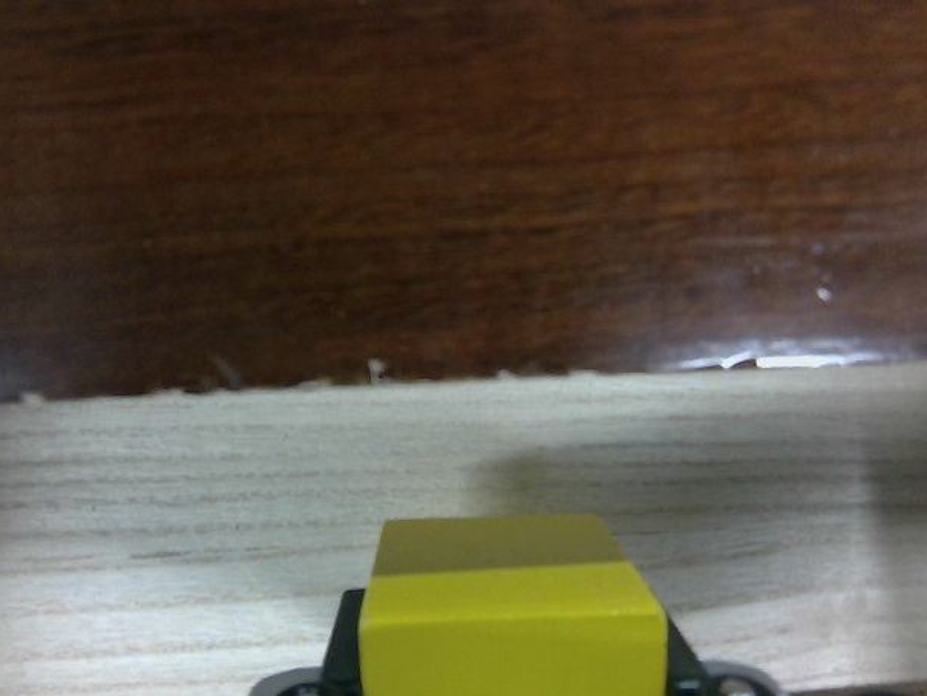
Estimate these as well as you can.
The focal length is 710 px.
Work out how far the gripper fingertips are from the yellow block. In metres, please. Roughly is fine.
0.05 m
